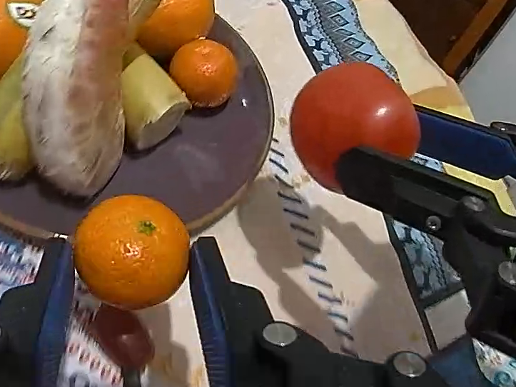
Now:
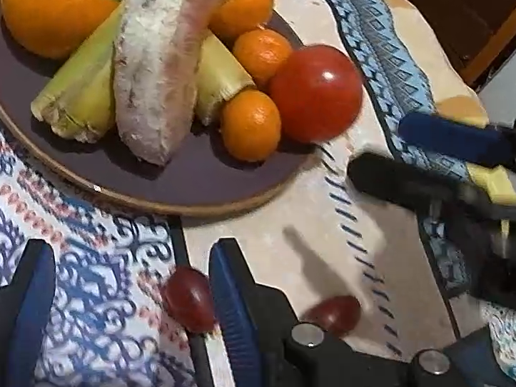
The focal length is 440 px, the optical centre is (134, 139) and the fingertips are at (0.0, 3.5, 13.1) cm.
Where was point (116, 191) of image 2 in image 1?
[41, 227]
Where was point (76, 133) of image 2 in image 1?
out of view
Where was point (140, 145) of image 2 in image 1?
[59, 179]
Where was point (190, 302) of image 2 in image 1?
[119, 340]
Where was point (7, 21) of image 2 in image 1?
out of view
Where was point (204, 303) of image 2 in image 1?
[133, 341]
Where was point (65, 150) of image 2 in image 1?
out of view
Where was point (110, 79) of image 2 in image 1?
[21, 115]
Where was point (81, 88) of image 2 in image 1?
out of view
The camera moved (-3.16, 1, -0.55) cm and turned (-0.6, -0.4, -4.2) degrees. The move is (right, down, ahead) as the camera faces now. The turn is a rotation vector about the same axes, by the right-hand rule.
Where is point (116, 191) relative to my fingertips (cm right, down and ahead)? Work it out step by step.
Same point in image 1: (41, 227)
Lens distortion: small
Corrected for the turn = (41, 227) rotated by (0.6, 0.4, 4.2) degrees = (38, 215)
Disparity in x = 38 - 116 = -78 px
Pixels from centre = 38 - 134 = -96 px
Depth = (focal length · move right - pixels from centre · move ahead) / disparity = (440 · (-3.16) - (-96) · (-0.55)) / (-78) = (-1390.4 - 52.8) / (-78) = -1443.2 / (-78) = 18.5 cm
Right of the camera = (x - centre x) · depth / focal length = (116 - 134) · 18.5 / 440 = -0.8 cm
Down from the camera = (y - centre y) · depth / focal length = (191 - 139) · 18.5 / 440 = 2.2 cm
Offset = (right, down, depth) - fingertips = (-0.8, 2.2, 18.5) - (0.0, 3.5, 13.1) = (-0.8, -1.3, 5.4) cm
Between the fingers? no
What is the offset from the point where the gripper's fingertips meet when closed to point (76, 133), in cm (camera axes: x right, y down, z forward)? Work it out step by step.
Same point in image 1: out of view, so can't triangulate
Estimated depth ≈ 17.9 cm
Right of the camera = (x - centre x) · depth / focal length = (76 - 134) · 17.9 / 440 = -2.4 cm
Down from the camera = (y - centre y) · depth / focal length = (133 - 139) · 17.9 / 440 = -0.2 cm
Offset = (right, down, depth) - fingertips = (-2.4, -0.2, 17.9) - (0.0, 3.5, 13.1) = (-2.4, -3.7, 4.8) cm
Between the fingers? no
